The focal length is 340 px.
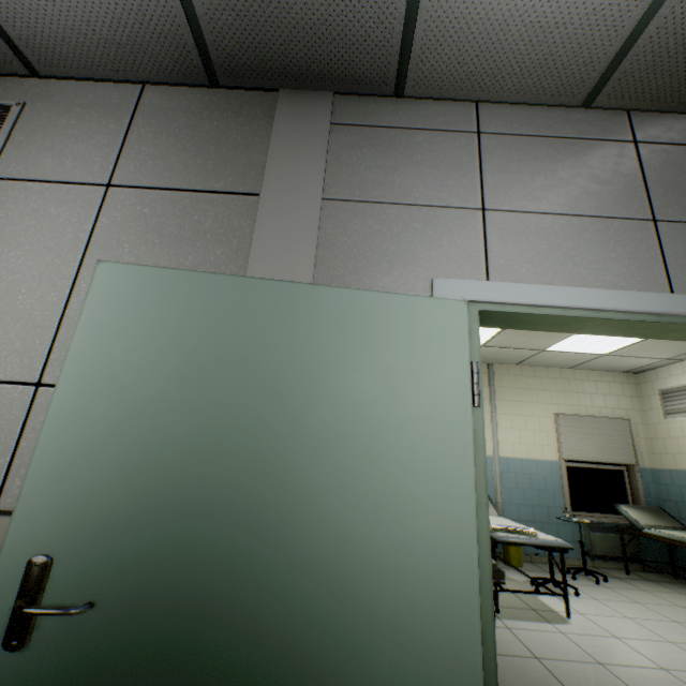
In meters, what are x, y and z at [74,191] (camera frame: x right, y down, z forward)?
(-1.32, -0.75, 1.69)

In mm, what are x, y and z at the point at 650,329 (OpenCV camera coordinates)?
(1391, -61, 1554)

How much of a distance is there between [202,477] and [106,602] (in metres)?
0.40

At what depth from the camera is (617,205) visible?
1669mm

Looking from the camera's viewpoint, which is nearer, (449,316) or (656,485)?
(449,316)

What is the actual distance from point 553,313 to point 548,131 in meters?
1.06

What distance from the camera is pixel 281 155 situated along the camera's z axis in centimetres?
173

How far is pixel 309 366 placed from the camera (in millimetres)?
1247

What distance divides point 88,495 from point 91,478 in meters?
0.05

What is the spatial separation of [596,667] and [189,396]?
3.74 m

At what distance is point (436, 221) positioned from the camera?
164cm

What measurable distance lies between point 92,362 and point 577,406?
741 centimetres

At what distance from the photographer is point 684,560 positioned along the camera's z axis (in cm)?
538

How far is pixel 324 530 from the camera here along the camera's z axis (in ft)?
3.58

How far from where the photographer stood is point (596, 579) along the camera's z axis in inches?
184

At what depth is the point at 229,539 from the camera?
3.47 ft

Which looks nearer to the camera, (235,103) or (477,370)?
(477,370)

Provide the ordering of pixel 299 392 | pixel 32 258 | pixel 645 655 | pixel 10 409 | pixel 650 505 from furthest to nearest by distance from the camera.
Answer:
pixel 650 505, pixel 645 655, pixel 32 258, pixel 10 409, pixel 299 392

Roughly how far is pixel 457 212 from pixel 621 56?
105 cm

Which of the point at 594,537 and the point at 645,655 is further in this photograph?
the point at 594,537

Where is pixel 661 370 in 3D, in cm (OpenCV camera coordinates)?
(557, 48, 599)

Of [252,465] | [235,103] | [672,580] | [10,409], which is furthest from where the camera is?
[672,580]

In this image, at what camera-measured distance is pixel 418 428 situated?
1.22 metres
